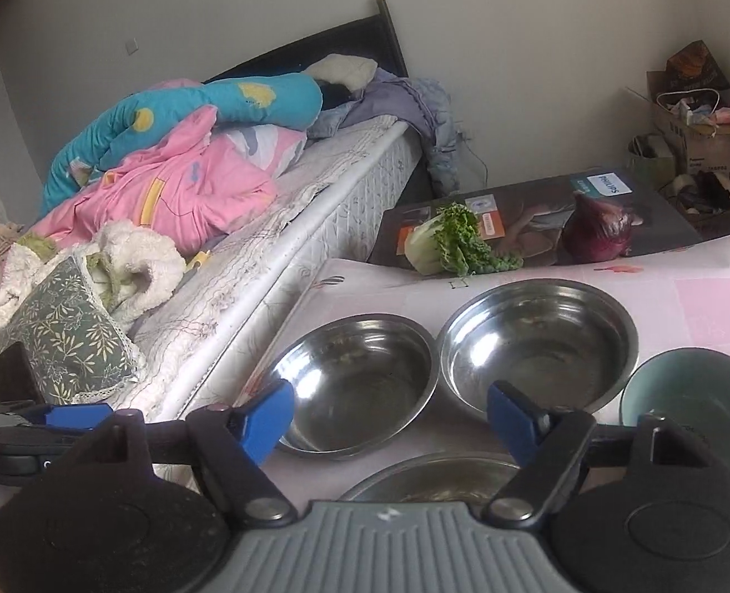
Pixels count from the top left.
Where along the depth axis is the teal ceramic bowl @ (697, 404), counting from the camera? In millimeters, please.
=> Around 215mm.
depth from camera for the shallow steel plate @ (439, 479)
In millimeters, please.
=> Maybe 262mm.
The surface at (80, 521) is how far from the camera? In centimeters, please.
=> 4.5cm or so.
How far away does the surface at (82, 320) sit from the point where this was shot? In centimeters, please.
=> The surface at (82, 320) sits about 45.4cm away.
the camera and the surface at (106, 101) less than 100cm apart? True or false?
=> false
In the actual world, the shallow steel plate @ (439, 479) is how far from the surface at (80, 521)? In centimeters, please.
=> The distance is about 25.3cm.
